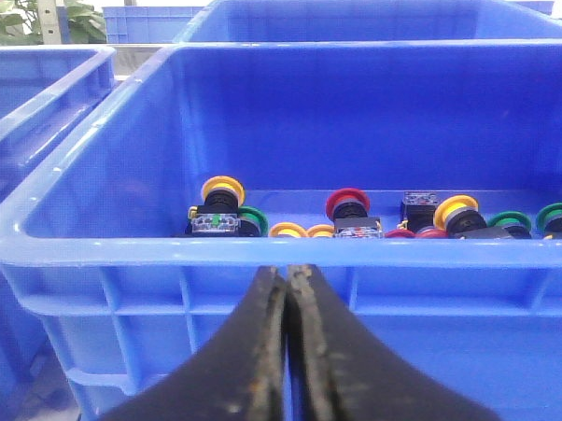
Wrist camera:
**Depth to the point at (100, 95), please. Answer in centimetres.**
37.7

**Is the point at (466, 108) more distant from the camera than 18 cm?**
Yes.

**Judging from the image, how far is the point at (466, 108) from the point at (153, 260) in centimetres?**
36.4

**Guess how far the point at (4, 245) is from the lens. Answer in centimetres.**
17.4

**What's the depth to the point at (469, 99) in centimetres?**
42.8

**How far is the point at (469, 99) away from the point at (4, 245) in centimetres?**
39.4

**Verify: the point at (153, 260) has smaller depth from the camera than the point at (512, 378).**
Yes.

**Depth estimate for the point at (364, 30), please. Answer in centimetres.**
70.8

